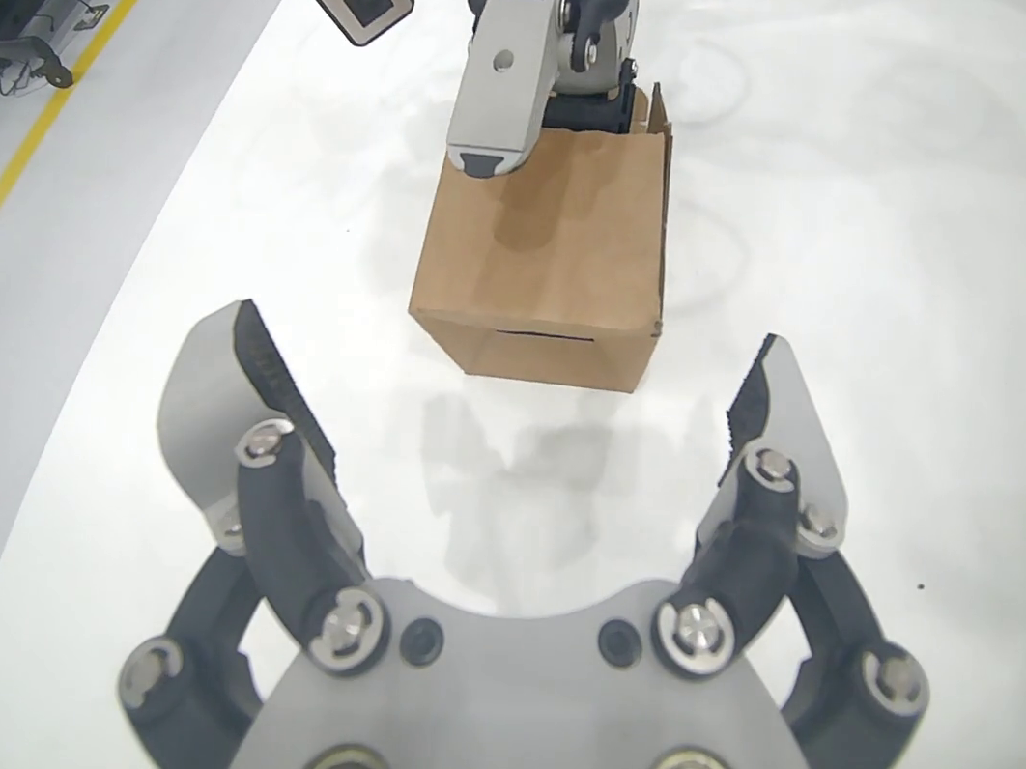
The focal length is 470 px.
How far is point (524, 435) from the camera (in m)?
0.211
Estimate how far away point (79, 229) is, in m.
1.145
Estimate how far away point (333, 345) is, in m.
0.237
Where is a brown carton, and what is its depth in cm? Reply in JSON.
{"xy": [539, 268], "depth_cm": 15.6}
